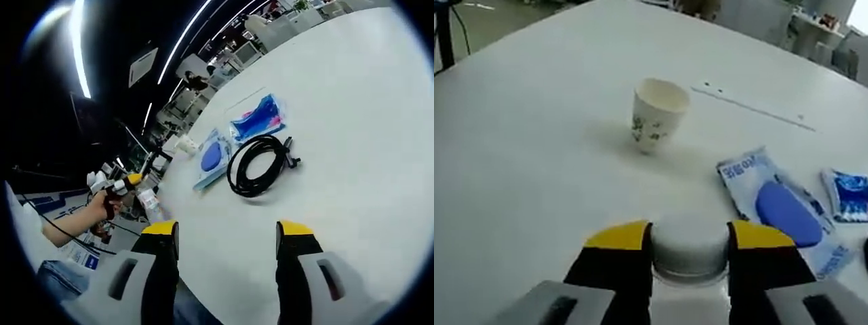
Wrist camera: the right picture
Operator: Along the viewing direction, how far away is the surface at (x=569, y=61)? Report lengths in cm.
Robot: 48.7 cm
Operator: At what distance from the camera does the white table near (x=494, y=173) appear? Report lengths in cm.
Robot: 27.9 cm
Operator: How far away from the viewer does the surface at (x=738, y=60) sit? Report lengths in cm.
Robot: 69.3 cm
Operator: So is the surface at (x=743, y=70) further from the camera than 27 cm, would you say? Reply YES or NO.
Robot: YES
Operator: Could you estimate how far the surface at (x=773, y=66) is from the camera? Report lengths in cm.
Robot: 73.0 cm
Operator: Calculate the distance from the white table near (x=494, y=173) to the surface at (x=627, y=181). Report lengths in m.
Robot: 0.164 m
